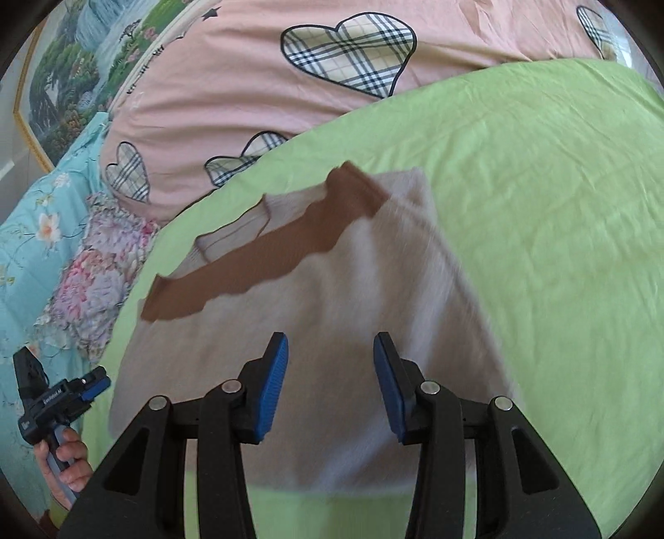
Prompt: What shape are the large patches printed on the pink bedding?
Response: Heart-shaped

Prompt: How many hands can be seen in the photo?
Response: One hand can be seen, at the lower left.

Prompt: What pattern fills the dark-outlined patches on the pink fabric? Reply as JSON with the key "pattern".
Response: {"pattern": "plaid"}

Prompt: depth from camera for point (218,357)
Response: about 195 millimeters

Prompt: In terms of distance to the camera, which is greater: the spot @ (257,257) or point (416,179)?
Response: the spot @ (257,257)

